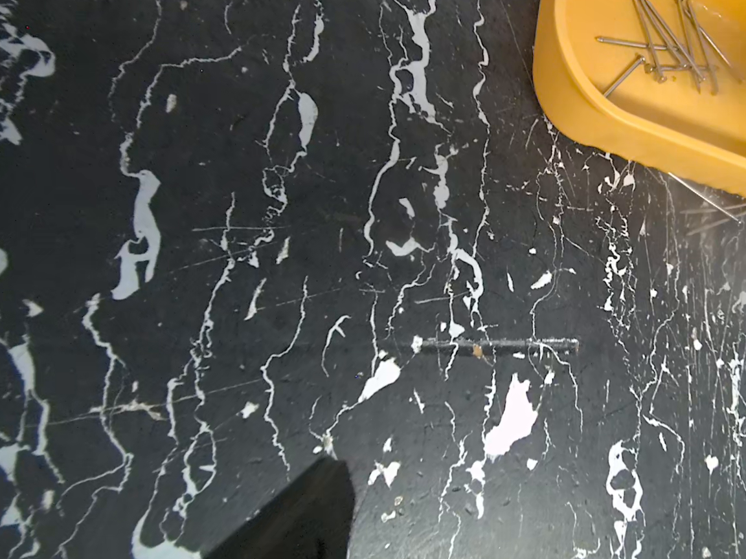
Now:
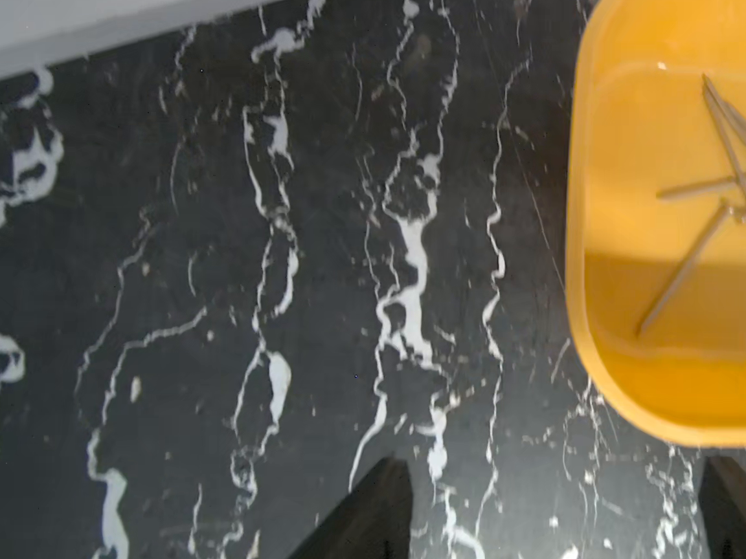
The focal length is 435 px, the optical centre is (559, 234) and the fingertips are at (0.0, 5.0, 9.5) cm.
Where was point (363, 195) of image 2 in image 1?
out of view
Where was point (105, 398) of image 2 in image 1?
[140, 106]
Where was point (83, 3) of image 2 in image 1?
out of view
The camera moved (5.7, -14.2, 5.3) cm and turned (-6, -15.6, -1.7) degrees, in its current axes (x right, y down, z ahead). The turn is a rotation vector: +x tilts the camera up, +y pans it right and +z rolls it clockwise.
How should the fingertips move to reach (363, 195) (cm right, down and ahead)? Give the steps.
Match in image 1: out of view, so can't triangulate
Depth ≈ 19.3 cm
Right of the camera = (x − centre x) × depth ÷ focal length = (363 − 559) × 19.3 ÷ 435 = -8.7 cm
Down from the camera = (y − centre y) × depth ÷ focal length = (195 − 234) × 19.3 ÷ 435 = -1.7 cm
Offset = (right, down, depth) − fingertips = (-8.7, -1.7, 19.3) − (0.0, 5.0, 9.5) = (-8.7, -6.7, 9.8) cm
If I closed now, would that point be between the fingertips? no
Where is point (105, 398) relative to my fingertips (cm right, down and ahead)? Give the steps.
Match in image 1: (140, 106)
Lens distortion: small
Without the rotation = (140, 106) rotated by (6, 15.6, 1.7) degrees = (319, 75)
Parallax in y = 75 − 398 = -323 px
Pixels from centre = 75 − 234 = -159 px
Depth = (focal length × move down − pixels from centre × move ahead) ÷ parallax = (435 × (-14.2) − (-159) × 5.3) ÷ (-323) = (-6177 − (-842.7)) ÷ (-323) = -5334.3 ÷ (-323) = 16.5 cm
Right of the camera ≈ -17.2 cm
Down from the camera ≈ 5.9 cm
Offset = (right, down, depth) − fingertips = (-17.2, 5.9, 16.5) − (0.0, 5.0, 9.5) = (-17.2, 0.9, 7.0) cm
If I closed now, would that point be between the fingertips? no
